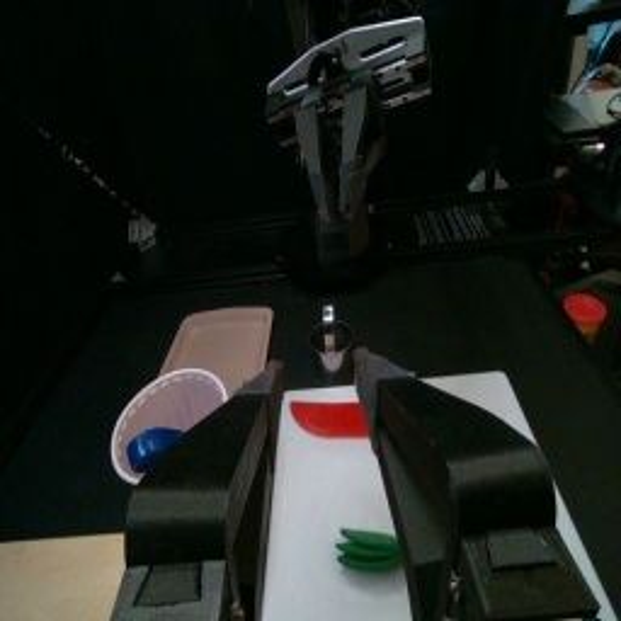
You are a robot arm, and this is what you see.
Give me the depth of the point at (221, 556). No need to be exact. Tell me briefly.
The point at (221, 556) sits about 3 inches away.
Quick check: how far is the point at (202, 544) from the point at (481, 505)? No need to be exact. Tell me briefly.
Around 2 inches.
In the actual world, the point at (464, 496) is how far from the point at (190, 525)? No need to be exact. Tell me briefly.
Estimated: 2 inches.
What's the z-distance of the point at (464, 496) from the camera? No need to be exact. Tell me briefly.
Its depth is about 3 inches.
